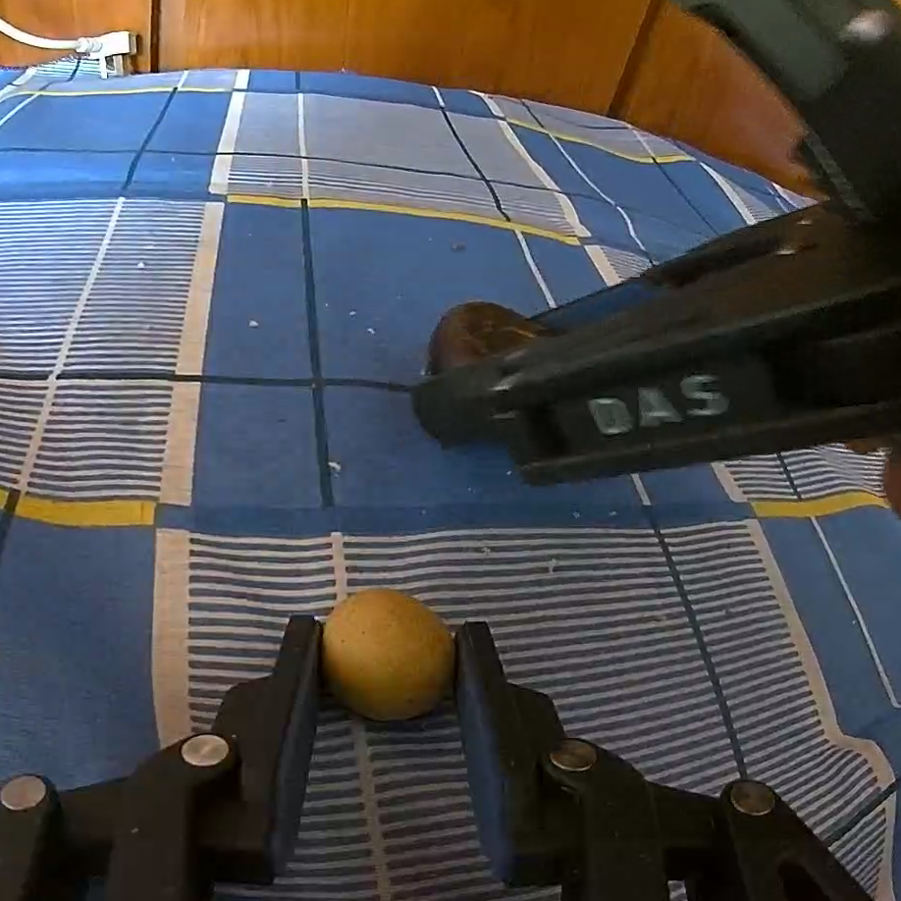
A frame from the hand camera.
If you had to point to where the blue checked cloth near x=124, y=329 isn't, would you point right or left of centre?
right

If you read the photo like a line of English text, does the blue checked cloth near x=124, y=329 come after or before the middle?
before

